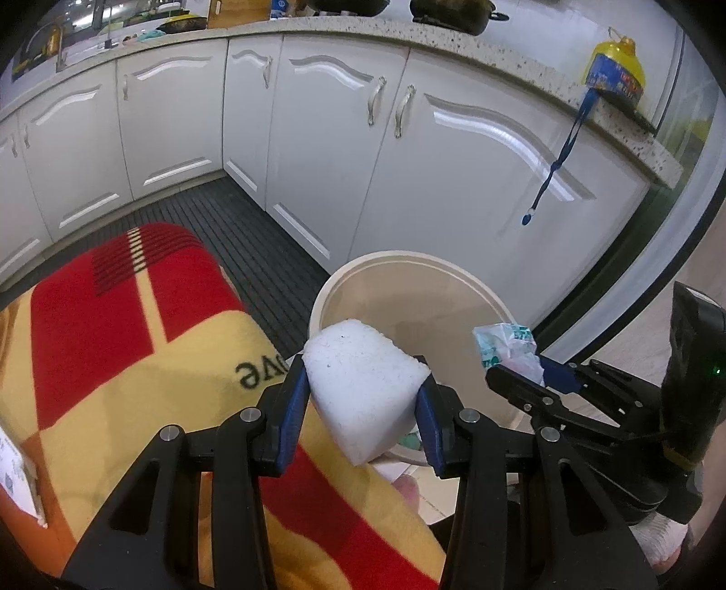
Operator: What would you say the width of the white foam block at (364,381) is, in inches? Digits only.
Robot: 1.7
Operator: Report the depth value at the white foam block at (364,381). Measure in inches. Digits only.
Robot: 4.1
